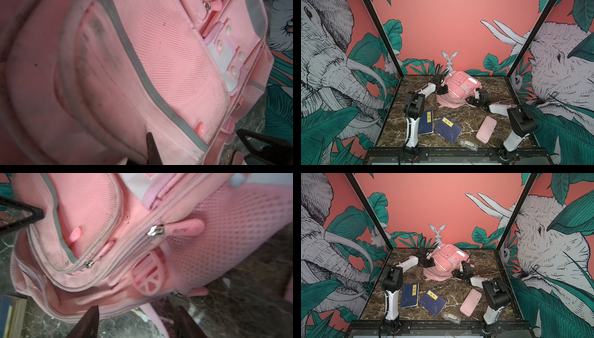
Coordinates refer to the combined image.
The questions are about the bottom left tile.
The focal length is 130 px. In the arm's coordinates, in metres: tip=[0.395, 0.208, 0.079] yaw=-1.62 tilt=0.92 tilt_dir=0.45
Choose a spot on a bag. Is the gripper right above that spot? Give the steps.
Bag: at (92, 189)
Spot straight below the gripper: (163, 301)
Offset right in the image ≈ -0.067 m
Offset up in the image ≈ 0.130 m
Image right, in the arm's axes = (cos(yaw), sin(yaw)) = (cos(-1.62), sin(-1.62)) = (-0.049, -0.999)
Image up, in the arm's axes = (-sin(yaw), cos(yaw)) = (0.999, -0.049)
Move = offset right × image right + offset up × image up = -0.067 × (-0.049, -0.999) + 0.130 × (0.999, -0.049) = (0.133, 0.061) m
Target = tip + move = (0.395, 0.208) + (0.133, 0.061) = (0.528, 0.269) m
Distance to move = √(0.133² + 0.061²) = 0.146 m
Lined up (within 0.02 m)? 0.146 ≥ 0.02, so no
